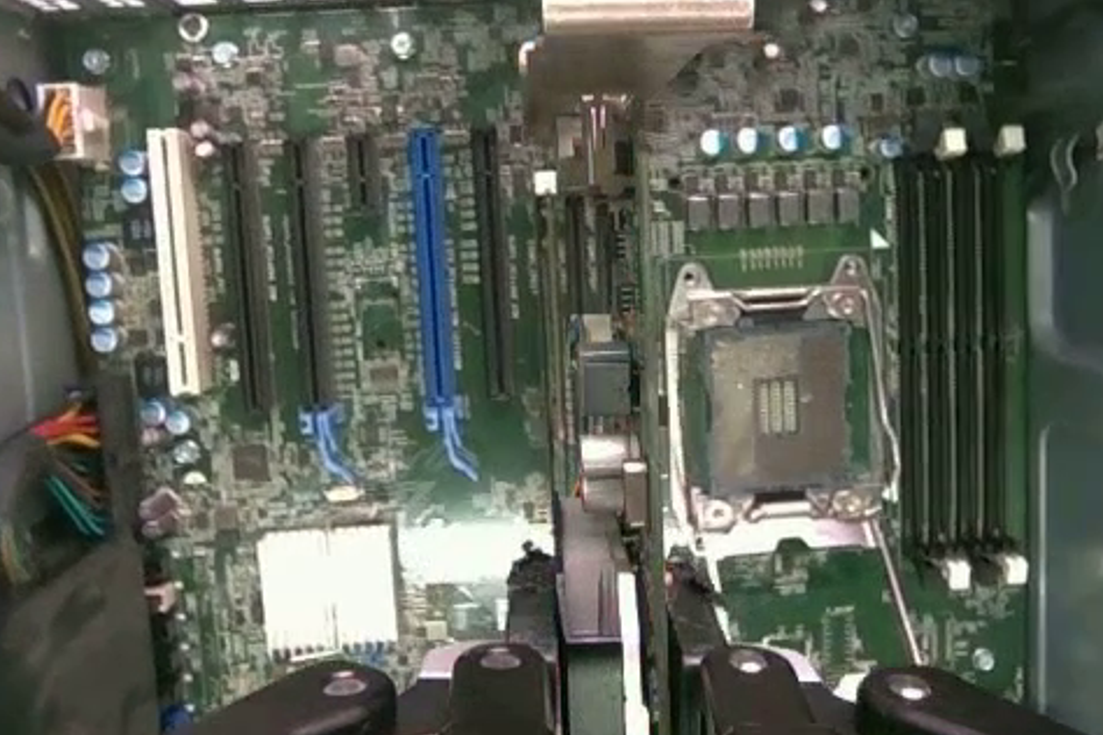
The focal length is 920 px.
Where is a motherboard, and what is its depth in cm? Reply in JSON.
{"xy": [387, 340], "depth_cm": 31.1}
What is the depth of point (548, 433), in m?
0.32
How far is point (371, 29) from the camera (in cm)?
30.4
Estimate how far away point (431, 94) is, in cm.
30.6
